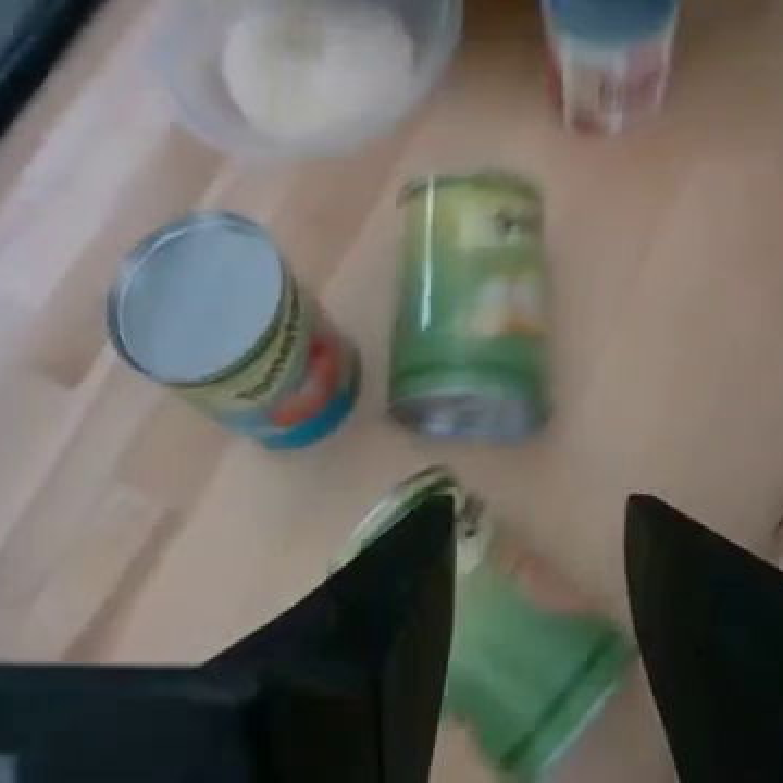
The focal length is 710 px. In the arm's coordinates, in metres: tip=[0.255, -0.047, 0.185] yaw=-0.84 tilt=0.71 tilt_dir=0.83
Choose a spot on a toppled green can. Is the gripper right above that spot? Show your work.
Toppled green can: at (510, 640)
Going straight down, the gripper lands at: (538, 596)
Gap right in the picture ≈ -0.010 m
Gap up in the picture ≈ -0.014 m
Picture right, in the arm's axes = (cos(yaw), sin(yaw)) = (cos(-0.84), sin(-0.84)) = (0.667, -0.745)
Picture up, in the arm's axes = (-sin(yaw), cos(yaw)) = (0.745, 0.667)
Move = gap right × picture right + gap up × picture up = -0.010 × (0.667, -0.745) + (-0.014) × (0.745, 0.667) = (-0.017, -0.002) m
New position = tip + move = (0.255, -0.047) + (-0.017, -0.002) = (0.238, -0.049) m
Length of the move = √((-0.017)² + (-0.002)²) = 0.017 m
Lined up (within 0.02 m)? 0.017 < 0.02, so yes
